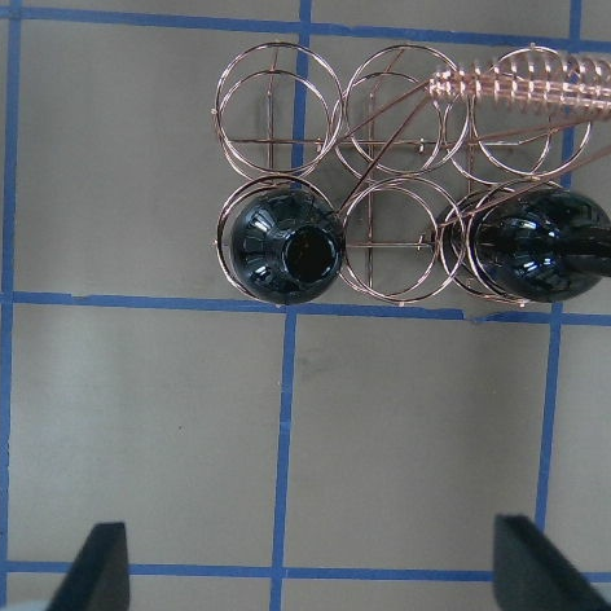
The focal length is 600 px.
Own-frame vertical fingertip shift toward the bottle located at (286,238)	up
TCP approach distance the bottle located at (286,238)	4.5 inches
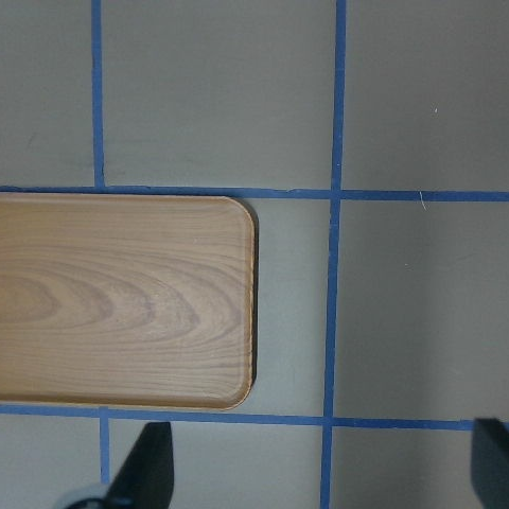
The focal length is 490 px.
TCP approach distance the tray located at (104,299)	14.1 inches
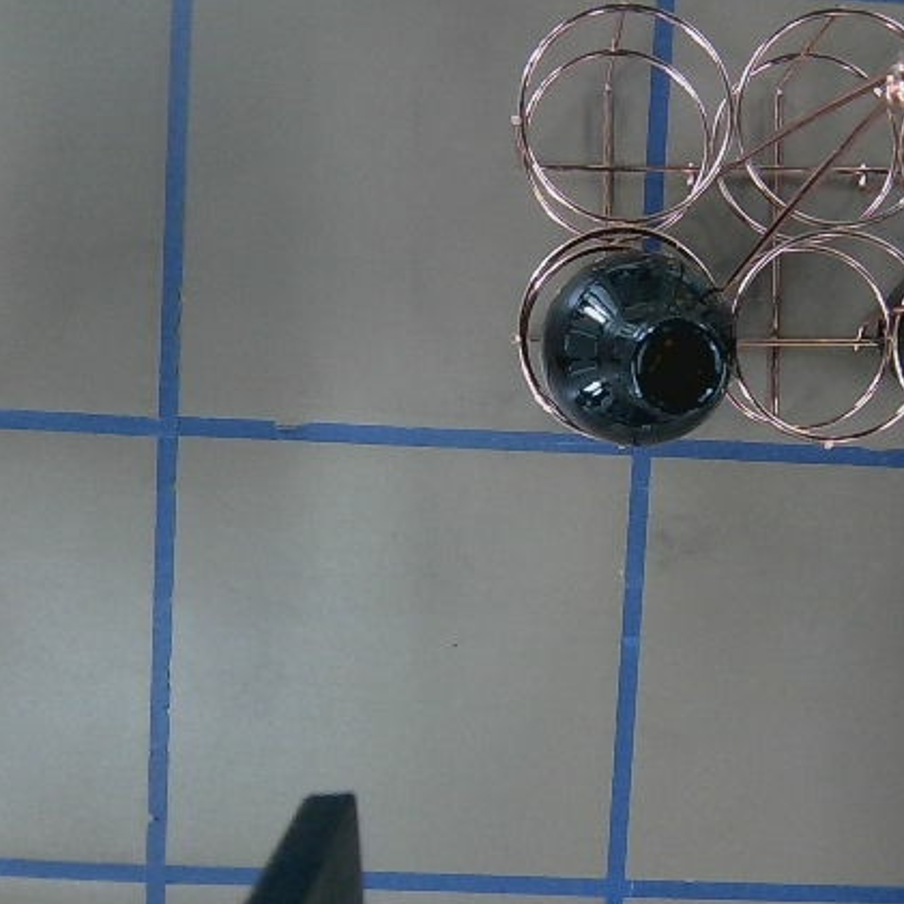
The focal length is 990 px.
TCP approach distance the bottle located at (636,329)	4.8 inches
